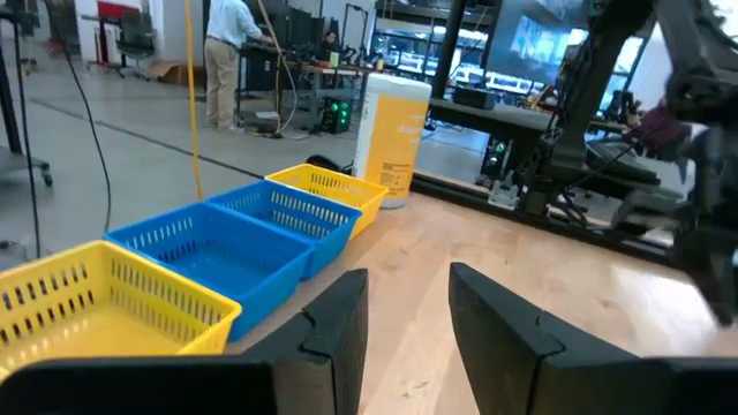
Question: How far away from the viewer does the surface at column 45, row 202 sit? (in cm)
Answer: The camera is 215.9 cm from the surface at column 45, row 202.

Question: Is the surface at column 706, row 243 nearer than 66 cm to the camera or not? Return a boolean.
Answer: True

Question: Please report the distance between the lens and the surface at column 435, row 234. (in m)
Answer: That's 0.582 m.

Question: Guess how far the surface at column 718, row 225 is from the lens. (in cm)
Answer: The depth is 31.8 cm.

